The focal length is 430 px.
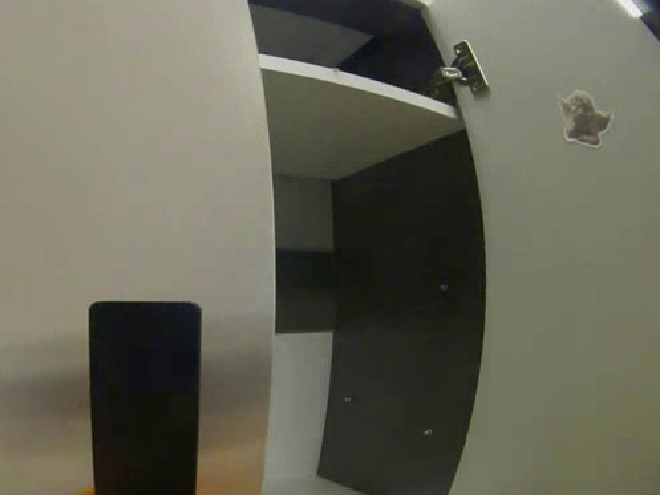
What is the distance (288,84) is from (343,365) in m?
0.365

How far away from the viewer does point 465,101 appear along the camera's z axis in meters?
0.342

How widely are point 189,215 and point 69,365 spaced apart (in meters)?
0.100

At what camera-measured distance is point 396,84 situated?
0.423m

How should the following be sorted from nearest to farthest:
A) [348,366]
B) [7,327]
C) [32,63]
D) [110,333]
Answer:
[110,333] < [7,327] < [32,63] < [348,366]

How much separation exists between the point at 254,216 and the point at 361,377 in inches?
12.80

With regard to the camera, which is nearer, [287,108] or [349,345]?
[287,108]

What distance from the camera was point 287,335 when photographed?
20.43 inches

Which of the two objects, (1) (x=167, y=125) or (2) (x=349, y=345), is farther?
(2) (x=349, y=345)

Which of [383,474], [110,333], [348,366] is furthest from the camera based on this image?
[348,366]

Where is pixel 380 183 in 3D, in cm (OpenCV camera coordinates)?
(6.0, -7.9, 47.4)

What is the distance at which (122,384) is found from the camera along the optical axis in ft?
0.349

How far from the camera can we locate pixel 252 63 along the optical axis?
0.763 ft

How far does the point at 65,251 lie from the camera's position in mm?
163

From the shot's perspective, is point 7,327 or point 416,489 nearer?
point 7,327

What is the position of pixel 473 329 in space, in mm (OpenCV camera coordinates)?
(124, 69, 337)

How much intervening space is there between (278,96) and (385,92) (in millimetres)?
86

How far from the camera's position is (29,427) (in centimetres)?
14.0

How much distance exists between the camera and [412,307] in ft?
1.363

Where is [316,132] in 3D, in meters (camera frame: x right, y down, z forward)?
(-0.005, -0.122, 0.393)

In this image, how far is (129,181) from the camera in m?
0.184

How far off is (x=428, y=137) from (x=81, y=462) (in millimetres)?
398

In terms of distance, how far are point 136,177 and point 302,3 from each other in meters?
0.326
